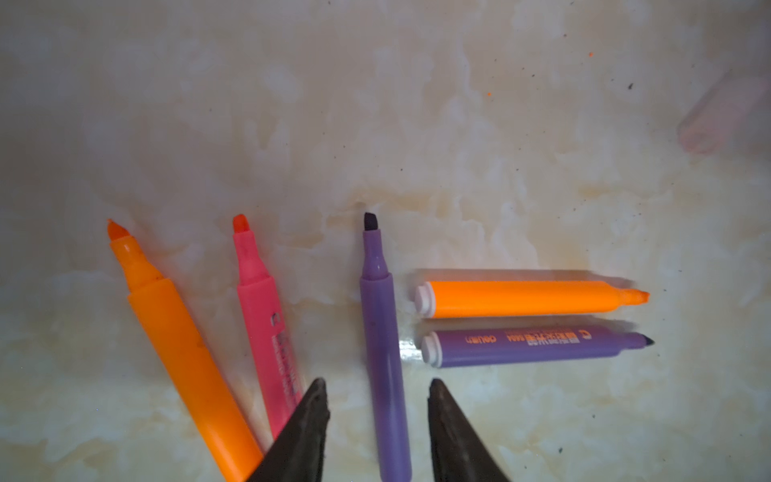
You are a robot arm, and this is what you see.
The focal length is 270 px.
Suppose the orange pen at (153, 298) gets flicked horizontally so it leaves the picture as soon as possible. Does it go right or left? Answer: left
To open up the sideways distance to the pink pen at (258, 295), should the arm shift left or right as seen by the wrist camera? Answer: right
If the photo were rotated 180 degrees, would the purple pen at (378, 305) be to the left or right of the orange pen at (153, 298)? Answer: left
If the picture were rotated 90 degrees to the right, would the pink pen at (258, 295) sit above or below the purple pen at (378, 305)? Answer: above
